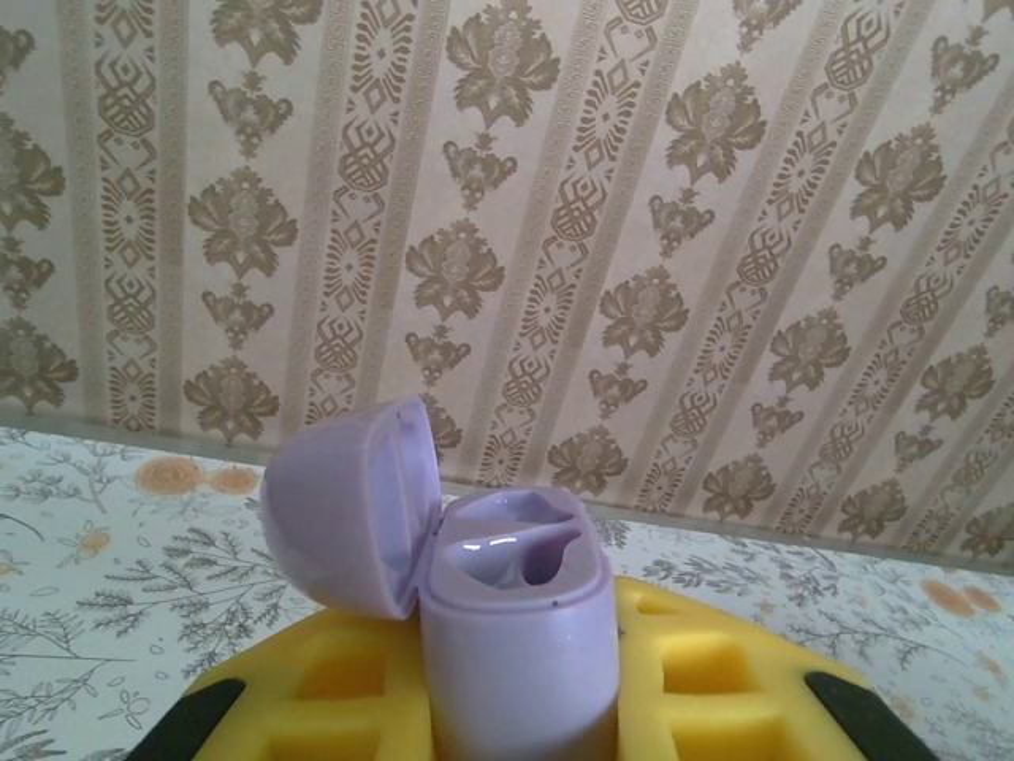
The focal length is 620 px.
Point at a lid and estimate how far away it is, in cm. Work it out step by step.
Position in the image: (350, 492)
Endpoints: (335, 420), (374, 615)
Size in pixels = √((374 − 335)² + (615 − 420)²) = 199 px
Real size ≈ 2.1 cm
Depth = focal length × real size ÷ size in pixels = 620 × 2.1 ÷ 199 = 6.5 cm
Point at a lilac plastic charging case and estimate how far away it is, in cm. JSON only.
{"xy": [491, 666], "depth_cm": 5.5}
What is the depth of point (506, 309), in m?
0.45
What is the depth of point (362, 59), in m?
0.36
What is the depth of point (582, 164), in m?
0.40
